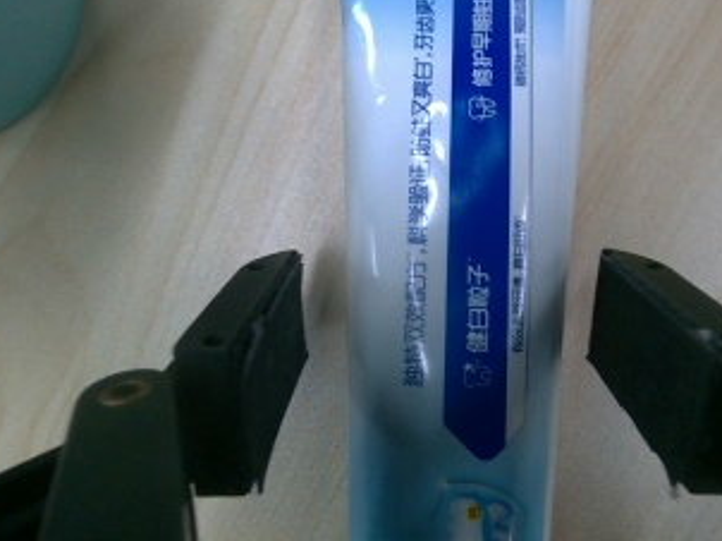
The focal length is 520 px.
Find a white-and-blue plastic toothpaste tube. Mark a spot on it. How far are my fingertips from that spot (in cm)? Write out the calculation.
Where the fingertips would meet: pixel (446, 283), depth ≈ 11.2 cm
White-and-blue plastic toothpaste tube: pixel (467, 34), depth ≈ 9.2 cm
Forward = object depth − fingertip depth = 9.2 − 11.2 = -2.0 cm
Right of the fingertips ≈ 0.2 cm
Down from the fingertips ≈ -4.6 cm
Distance = √(forward² + right² + down²) = √((-2.0)² + 0.2² + (-4.6)²) = 5.0 cm
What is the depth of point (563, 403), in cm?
11.9
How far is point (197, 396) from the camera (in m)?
0.065
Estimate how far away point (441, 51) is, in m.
0.093
